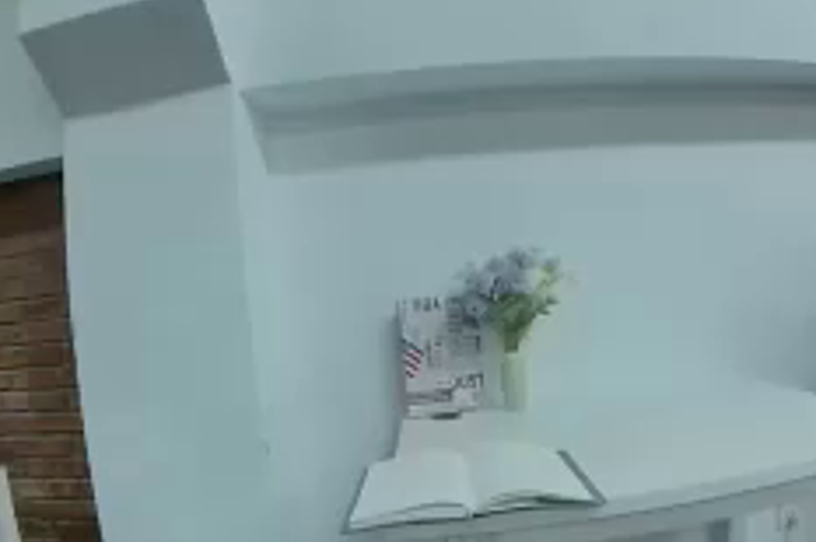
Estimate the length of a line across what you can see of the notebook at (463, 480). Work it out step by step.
True size ~ 30.0 cm
Edges: (358, 492), (578, 469)
Size in pixels = sqrt((578 - 358)**2 + (492 - 469)**2) = 221 px
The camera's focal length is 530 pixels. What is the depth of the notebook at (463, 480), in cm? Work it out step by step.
Distance from the camera = focal length * true size / size in pixels = 530 * 30.0 / 221 = 71.9 cm
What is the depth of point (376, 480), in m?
0.711
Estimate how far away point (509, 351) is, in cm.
108.6
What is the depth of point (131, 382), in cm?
98.7
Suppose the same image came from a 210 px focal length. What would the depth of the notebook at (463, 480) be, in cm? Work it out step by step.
Distance from the camera = focal length * true size / size in pixels = 210 * 30.0 / 221 = 28.5 cm
